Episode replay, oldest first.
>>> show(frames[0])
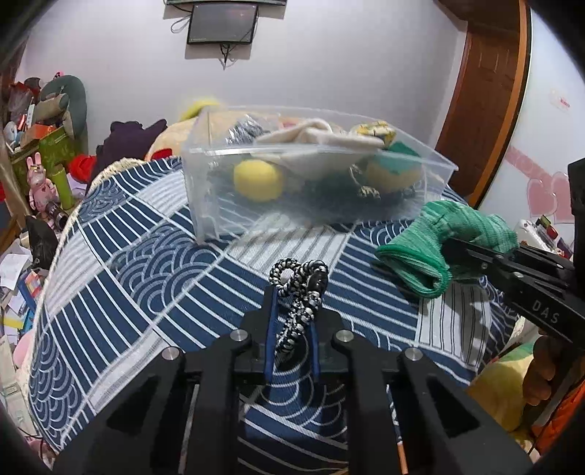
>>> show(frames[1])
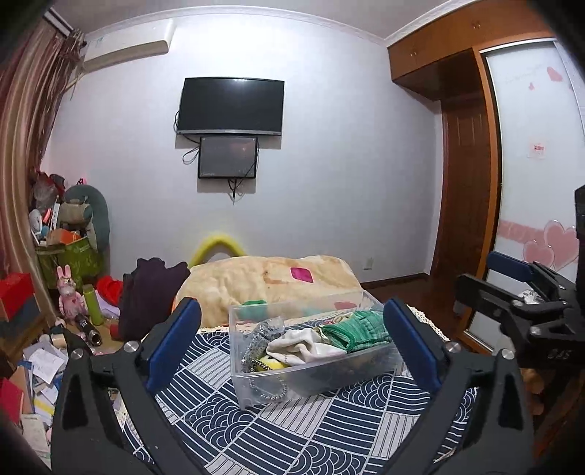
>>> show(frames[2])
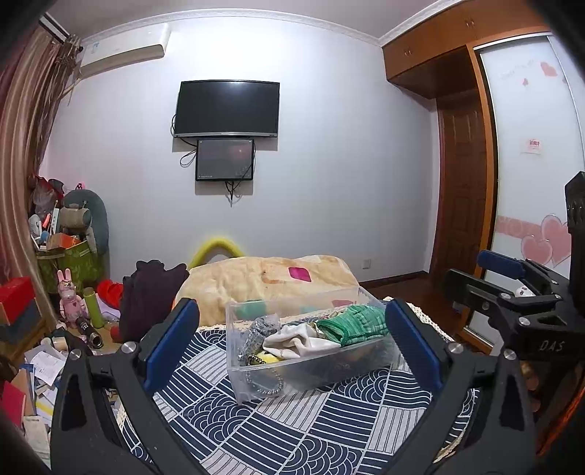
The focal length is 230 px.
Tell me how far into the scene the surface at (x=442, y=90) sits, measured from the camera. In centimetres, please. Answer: 155.1 centimetres
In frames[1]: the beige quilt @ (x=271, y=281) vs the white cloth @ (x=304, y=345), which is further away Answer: The beige quilt
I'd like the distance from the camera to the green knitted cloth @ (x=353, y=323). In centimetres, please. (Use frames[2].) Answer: 28.6 centimetres
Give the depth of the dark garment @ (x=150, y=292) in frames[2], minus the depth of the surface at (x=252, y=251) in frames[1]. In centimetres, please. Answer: -99.5 centimetres
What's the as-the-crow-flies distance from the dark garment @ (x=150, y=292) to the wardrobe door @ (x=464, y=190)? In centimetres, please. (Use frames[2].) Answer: 246.1 centimetres
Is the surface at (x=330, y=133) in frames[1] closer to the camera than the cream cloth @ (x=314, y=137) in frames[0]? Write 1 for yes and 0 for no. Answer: 0
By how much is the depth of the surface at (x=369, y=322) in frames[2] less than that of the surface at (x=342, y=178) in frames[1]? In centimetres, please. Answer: 144.3 centimetres
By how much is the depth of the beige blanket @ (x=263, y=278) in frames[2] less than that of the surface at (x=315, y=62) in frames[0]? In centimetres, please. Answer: 36.9 centimetres
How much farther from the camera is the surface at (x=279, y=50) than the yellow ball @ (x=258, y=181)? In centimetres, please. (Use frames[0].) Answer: 93.3 centimetres
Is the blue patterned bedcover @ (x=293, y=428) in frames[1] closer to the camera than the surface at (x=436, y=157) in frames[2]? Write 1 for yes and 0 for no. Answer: 1
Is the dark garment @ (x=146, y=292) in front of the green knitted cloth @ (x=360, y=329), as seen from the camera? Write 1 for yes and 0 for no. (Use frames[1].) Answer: 0
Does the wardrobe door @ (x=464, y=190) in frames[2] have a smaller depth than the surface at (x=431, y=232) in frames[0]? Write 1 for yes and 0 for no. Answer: 0
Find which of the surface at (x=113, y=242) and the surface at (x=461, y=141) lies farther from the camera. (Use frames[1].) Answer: The surface at (x=461, y=141)
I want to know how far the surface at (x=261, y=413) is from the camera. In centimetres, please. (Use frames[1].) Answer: 22.1 centimetres
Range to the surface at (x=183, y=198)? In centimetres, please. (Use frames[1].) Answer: 142.8 centimetres
